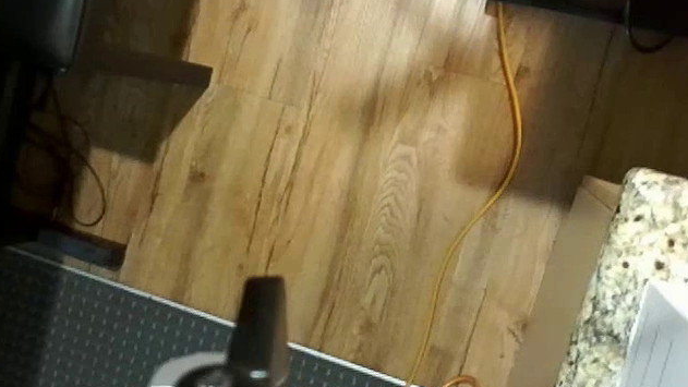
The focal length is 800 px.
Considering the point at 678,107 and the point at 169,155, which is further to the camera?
the point at 169,155

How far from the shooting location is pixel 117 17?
1.576 meters

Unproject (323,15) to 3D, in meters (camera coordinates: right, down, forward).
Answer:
(-0.038, -0.329, 1.499)

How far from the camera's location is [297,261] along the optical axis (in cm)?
154.6

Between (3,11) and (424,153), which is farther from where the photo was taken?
(424,153)

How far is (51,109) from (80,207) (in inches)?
7.95

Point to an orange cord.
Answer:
(518, 120)

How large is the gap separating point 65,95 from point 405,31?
0.682 metres

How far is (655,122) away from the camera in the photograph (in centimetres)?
138.4

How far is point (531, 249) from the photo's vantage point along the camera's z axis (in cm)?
145.0

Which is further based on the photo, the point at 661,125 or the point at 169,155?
the point at 169,155

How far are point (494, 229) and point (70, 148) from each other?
85.0cm

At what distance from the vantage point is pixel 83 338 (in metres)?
1.568

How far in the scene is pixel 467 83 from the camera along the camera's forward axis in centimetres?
145.3

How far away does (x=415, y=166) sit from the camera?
1484mm

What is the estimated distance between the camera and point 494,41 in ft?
4.715

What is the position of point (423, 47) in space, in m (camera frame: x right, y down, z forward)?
(0.145, -0.265, 1.465)

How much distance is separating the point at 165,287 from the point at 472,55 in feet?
2.462
